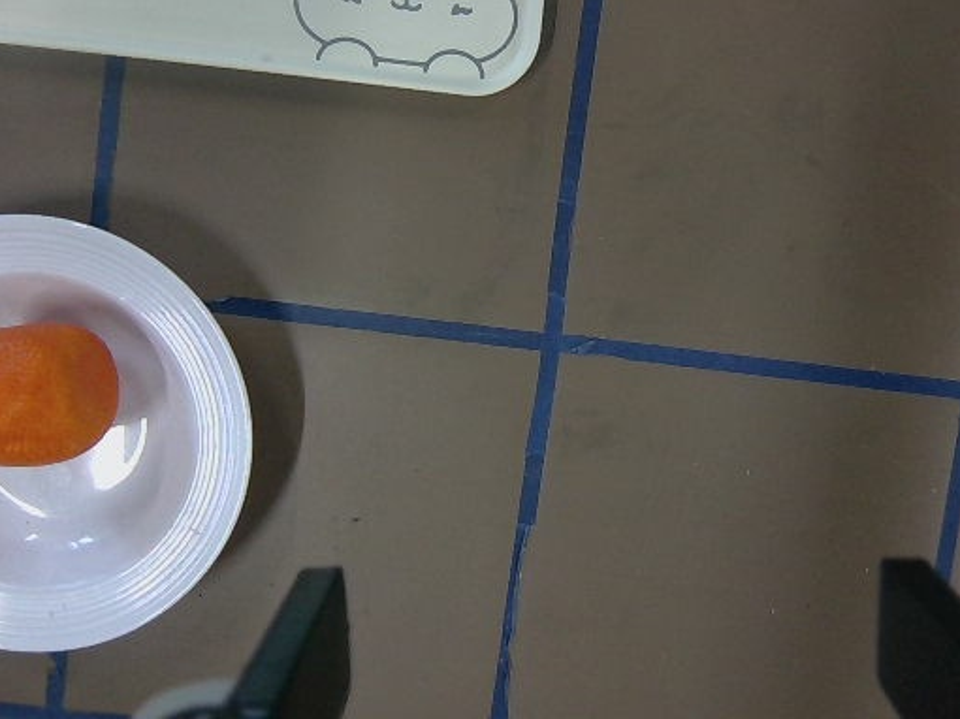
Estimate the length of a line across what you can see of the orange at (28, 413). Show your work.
Actual size ≈ 6.7 cm
Endpoints: (28, 324), (28, 465)
Apparent size = 465 − 324 = 141 px
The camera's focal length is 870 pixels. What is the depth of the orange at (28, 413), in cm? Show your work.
Distance = focal length × actual size / apparent size = 870 × 6.7 / 141 = 41.3 cm
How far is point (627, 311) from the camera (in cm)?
47.9
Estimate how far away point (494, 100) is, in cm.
46.7
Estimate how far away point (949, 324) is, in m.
0.49
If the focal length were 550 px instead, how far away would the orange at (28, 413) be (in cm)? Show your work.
Distance = focal length × actual size / apparent size = 550 × 6.7 / 141 = 26.1 cm
